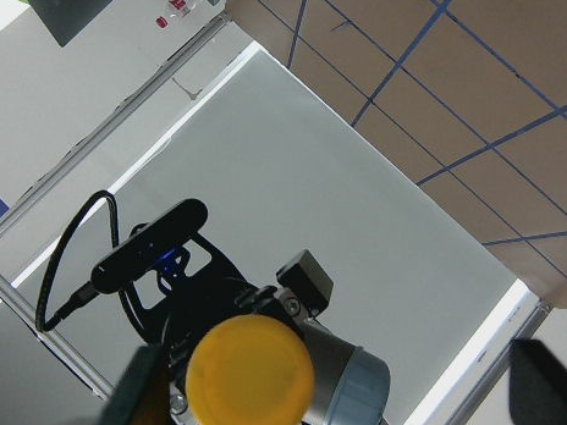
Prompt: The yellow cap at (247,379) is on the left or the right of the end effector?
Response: left

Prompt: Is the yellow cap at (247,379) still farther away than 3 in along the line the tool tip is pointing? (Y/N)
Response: N

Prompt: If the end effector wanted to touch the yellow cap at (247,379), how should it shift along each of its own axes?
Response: left 1.1 in, down 0.8 in and forward 1.2 in

